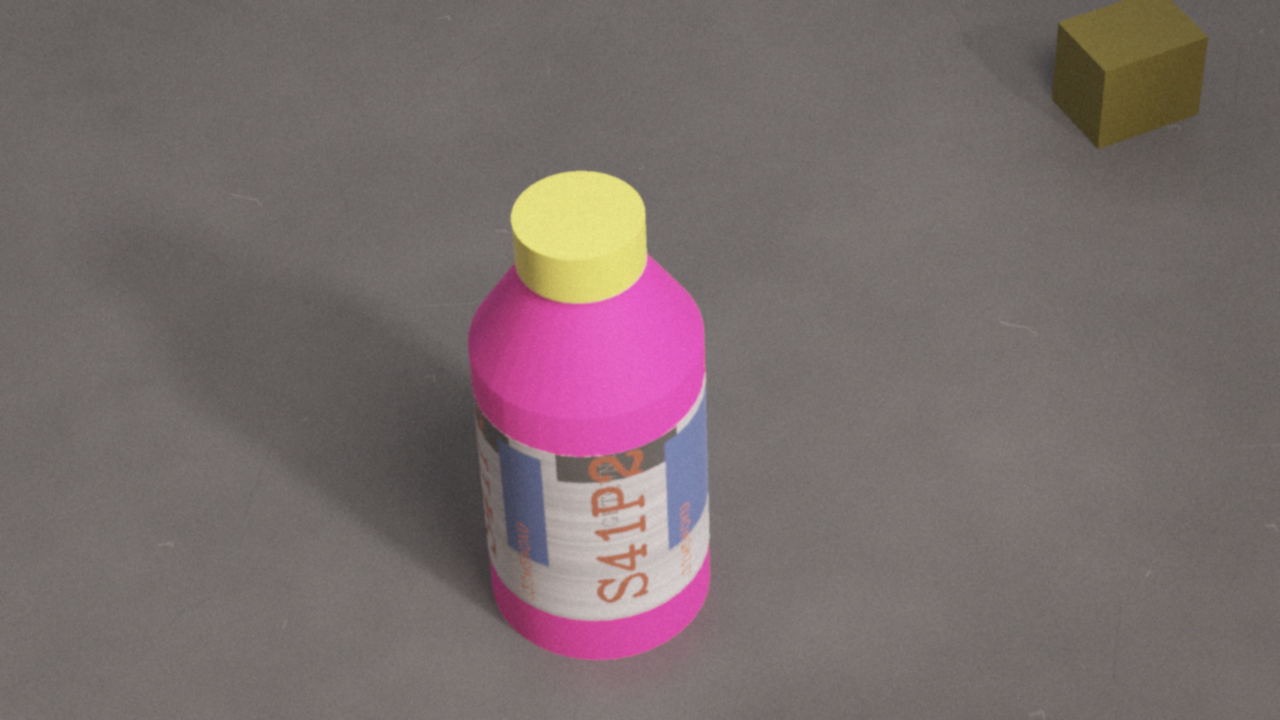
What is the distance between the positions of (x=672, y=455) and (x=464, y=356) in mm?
132

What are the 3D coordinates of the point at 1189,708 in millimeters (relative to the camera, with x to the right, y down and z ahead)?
(133, 84, 702)

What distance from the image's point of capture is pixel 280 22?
90.7 centimetres

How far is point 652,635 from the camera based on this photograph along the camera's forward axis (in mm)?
717

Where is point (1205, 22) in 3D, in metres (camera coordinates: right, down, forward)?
(0.173, -0.103, 0.891)

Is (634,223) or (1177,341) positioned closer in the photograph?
(634,223)

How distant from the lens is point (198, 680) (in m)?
0.72

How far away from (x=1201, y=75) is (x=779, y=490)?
196 mm

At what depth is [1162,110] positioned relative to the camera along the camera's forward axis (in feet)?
2.79

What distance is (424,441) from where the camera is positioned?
77.5 centimetres

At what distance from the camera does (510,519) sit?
0.69 m

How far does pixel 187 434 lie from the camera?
779mm

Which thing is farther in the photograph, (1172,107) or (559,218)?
(1172,107)

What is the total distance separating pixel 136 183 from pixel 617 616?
234 mm

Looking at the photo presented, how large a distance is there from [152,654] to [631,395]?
0.495ft

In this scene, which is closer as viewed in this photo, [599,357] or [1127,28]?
[599,357]

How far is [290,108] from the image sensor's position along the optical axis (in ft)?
2.88
